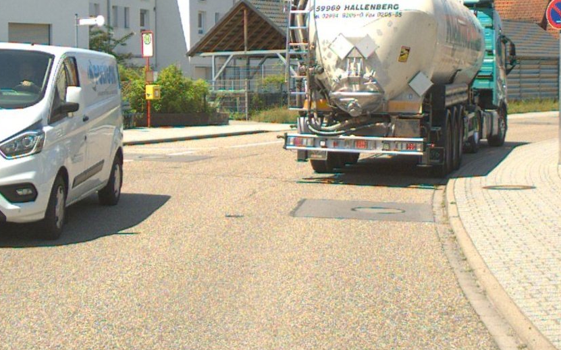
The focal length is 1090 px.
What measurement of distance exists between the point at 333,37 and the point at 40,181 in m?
7.92

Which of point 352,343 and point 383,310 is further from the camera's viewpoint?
point 383,310

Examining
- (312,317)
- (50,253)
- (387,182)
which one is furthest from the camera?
(387,182)

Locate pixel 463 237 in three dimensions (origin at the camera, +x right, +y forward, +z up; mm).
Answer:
(1931, 11834, -630)

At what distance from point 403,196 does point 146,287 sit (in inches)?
325

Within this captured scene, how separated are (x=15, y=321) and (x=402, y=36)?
37.8ft

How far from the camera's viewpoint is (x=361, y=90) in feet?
57.9

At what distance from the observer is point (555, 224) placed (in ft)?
40.0

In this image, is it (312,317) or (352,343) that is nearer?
(352,343)

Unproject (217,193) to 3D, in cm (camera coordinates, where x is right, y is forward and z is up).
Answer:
(-92, 1605, -26)

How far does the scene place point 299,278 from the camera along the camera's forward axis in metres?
9.15

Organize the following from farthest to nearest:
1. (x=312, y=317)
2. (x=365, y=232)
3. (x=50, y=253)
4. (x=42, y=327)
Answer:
1. (x=365, y=232)
2. (x=50, y=253)
3. (x=312, y=317)
4. (x=42, y=327)

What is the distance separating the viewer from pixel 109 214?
13.3 meters

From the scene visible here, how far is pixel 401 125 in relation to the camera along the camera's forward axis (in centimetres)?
1791

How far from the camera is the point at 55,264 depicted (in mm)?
9426

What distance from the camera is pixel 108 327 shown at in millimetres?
7185

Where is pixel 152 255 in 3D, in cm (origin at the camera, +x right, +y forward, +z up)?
(-119, 1013, -71)

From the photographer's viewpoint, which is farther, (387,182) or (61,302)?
(387,182)

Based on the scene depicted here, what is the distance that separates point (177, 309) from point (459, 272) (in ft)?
9.59

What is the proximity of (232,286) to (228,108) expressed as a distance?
114 ft

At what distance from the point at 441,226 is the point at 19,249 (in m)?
5.14

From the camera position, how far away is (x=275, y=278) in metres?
9.15

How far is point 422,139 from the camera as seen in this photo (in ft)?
57.2
